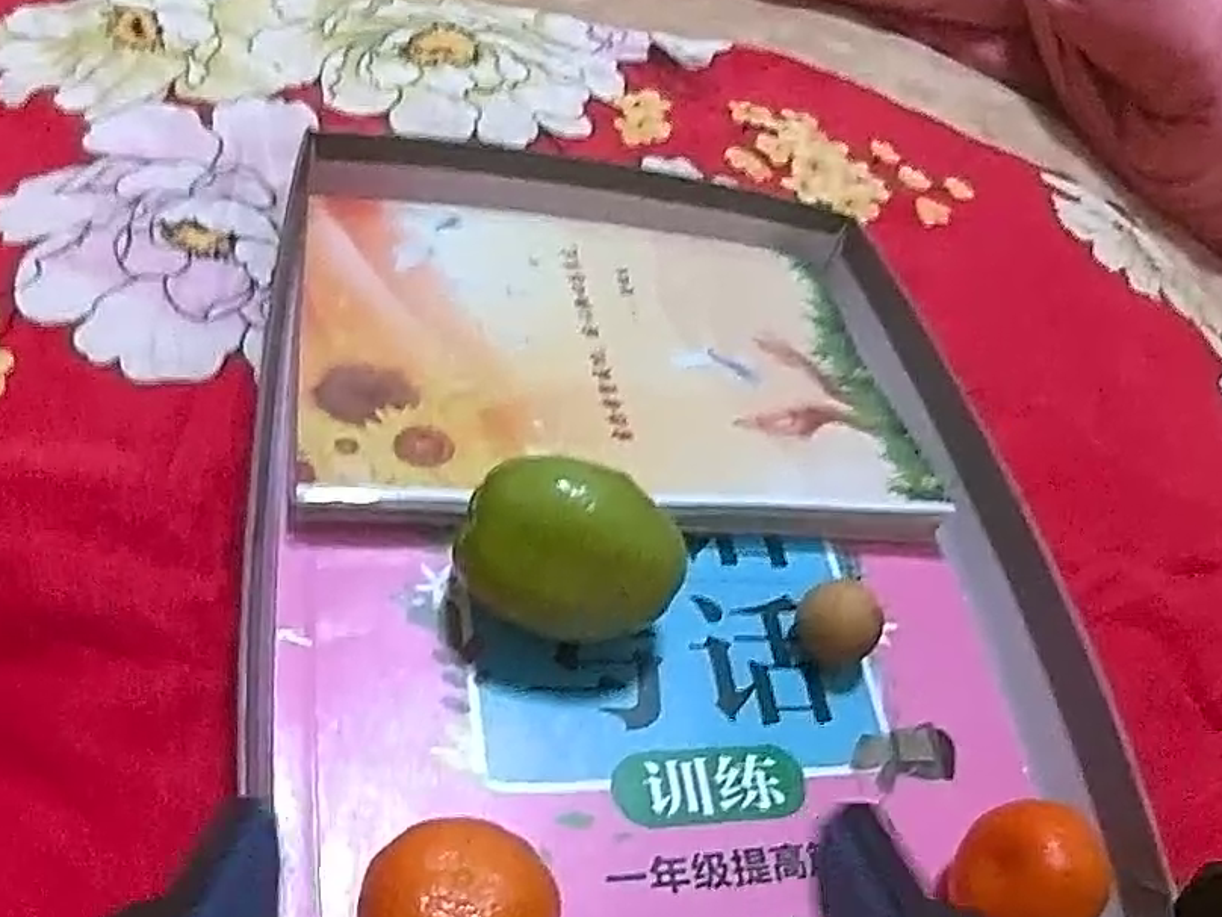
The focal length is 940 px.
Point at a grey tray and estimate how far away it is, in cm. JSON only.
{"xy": [260, 595], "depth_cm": 20.2}
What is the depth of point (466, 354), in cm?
27.6
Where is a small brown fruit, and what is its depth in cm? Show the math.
Position in the image: (837, 618)
Opposite edges: (800, 657), (871, 593)
Apparent size = √((871 - 800)² + (657 - 593)²) = 96 px
Physical size ≈ 2.6 cm
Depth = focal length × physical size / apparent size = 940 × 2.6 / 96 = 25.5 cm
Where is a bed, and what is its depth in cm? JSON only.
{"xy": [879, 21], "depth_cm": 65.2}
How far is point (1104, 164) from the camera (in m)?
0.603
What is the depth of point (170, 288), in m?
0.268
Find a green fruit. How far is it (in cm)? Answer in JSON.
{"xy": [573, 547], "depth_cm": 20.8}
